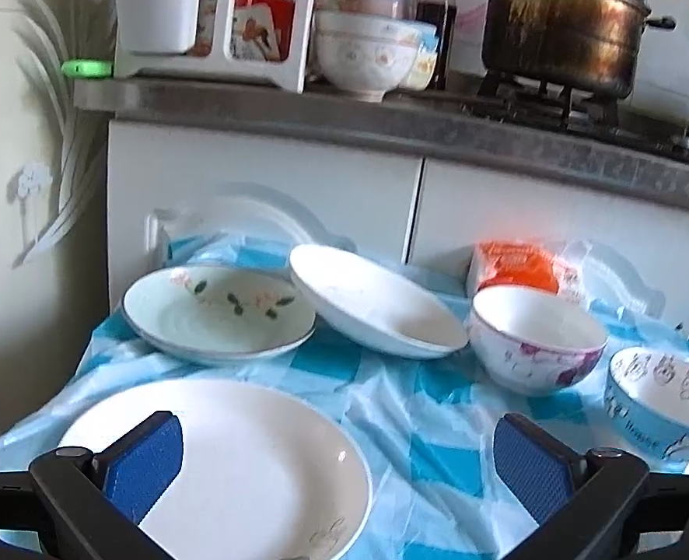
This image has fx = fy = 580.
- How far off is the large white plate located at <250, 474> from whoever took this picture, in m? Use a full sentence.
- The large white plate located at <250, 474> sits 0.346 meters from the camera.
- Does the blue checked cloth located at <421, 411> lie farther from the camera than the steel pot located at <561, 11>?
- No.
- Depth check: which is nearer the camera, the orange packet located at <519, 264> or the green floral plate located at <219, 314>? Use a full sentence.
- When the orange packet located at <519, 264> and the green floral plate located at <219, 314> are compared by distance to the camera, the closer is the green floral plate.
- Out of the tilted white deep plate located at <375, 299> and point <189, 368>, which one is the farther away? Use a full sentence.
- Of the tilted white deep plate located at <375, 299> and point <189, 368>, the more distant from the viewpoint is the tilted white deep plate located at <375, 299>.
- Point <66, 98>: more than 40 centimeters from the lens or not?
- Yes.
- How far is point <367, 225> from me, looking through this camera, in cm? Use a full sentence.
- Point <367, 225> is at a depth of 72.5 centimeters.
